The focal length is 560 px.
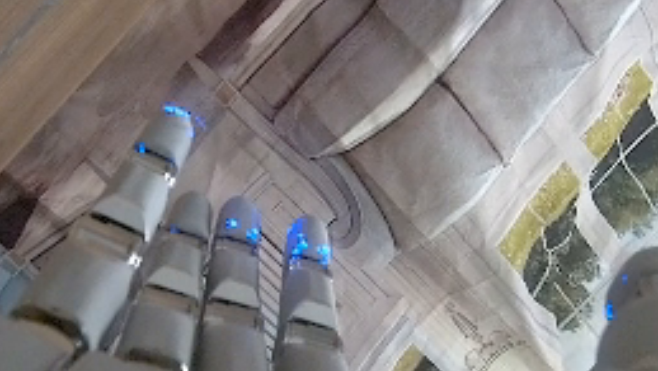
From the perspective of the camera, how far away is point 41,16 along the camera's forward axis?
469 millimetres

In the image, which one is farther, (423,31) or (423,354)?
(423,354)

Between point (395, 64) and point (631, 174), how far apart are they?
43.8cm

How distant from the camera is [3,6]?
405mm

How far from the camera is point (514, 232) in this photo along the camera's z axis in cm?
77.5

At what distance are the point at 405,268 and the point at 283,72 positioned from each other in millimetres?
305

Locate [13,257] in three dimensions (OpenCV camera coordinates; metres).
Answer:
(-0.410, 0.088, 0.703)

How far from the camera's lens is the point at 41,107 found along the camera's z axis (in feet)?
2.088

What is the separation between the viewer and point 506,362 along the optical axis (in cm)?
86.0

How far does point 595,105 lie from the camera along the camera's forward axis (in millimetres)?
819

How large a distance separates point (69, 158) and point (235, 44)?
10.02 inches

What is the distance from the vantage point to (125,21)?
668 mm

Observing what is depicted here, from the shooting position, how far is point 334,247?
2.601ft

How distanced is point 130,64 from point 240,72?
138mm

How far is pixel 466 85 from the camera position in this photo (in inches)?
29.61

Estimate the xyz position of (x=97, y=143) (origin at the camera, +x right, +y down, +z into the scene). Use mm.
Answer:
(-302, -48, 727)

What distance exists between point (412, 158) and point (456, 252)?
138 millimetres

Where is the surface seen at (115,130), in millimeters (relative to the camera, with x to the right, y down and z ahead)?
(-277, -62, 723)

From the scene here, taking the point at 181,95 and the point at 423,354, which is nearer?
the point at 181,95

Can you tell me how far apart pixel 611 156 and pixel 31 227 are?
0.829 meters
